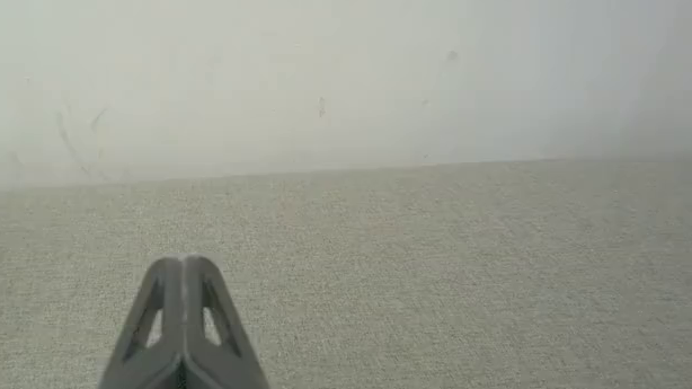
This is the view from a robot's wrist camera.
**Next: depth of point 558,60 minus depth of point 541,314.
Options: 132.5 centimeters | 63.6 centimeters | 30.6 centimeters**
30.6 centimeters

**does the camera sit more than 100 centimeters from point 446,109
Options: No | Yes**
No

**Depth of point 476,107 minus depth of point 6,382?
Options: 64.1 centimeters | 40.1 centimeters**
40.1 centimeters

